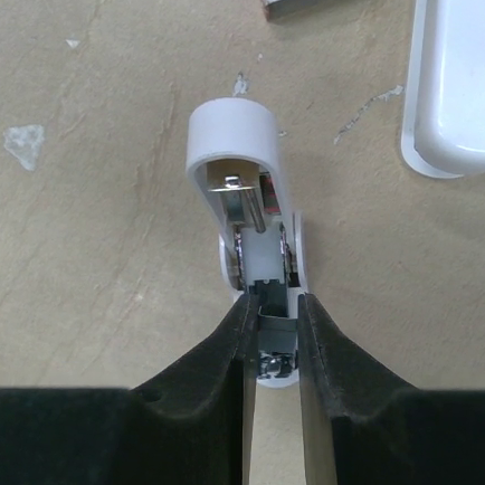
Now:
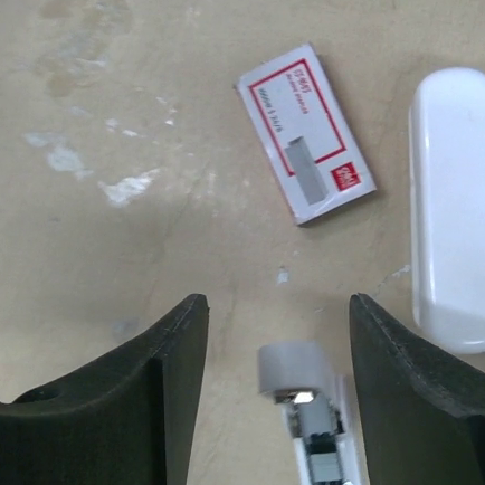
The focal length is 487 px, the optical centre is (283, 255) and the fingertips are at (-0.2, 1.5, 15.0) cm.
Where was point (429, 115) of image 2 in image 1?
out of view
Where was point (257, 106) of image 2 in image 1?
out of view
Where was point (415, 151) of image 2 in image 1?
out of view
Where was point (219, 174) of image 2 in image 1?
out of view
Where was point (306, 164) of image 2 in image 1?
out of view
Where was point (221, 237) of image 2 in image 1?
[166, 26]
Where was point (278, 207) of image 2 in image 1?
out of view
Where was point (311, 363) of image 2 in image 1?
[260, 128]
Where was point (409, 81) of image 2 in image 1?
out of view
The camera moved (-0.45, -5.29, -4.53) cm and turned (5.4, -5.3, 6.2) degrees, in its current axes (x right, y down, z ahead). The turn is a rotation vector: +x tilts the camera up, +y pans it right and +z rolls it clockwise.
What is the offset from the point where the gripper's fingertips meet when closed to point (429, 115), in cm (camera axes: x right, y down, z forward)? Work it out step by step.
In image 1: out of view, so can't triangulate
Estimated depth ≈ 17.4 cm
Right of the camera = (x − centre x) × depth ÷ focal length = (429 − 283) × 17.4 ÷ 487 = 5.2 cm
Down from the camera = (y − centre y) × depth ÷ focal length = (115 − 255) × 17.4 ÷ 487 = -5.0 cm
Offset = (right, down, depth) − fingertips = (5.2, -5.0, 17.4) − (-0.2, 1.5, 15.0) = (5.4, -6.5, 2.4) cm
Between the fingers? no
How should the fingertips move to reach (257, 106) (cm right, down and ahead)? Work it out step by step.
In image 1: out of view, so can't triangulate
Estimated depth ≈ 20.7 cm
Right of the camera = (x − centre x) × depth ÷ focal length = (257 − 283) × 20.7 ÷ 487 = -1.1 cm
Down from the camera = (y − centre y) × depth ÷ focal length = (106 − 255) × 20.7 ÷ 487 = -6.3 cm
Offset = (right, down, depth) − fingertips = (-1.1, -6.3, 20.7) − (-0.2, 1.5, 15.0) = (-0.9, -7.8, 5.7) cm
Between the fingers? no
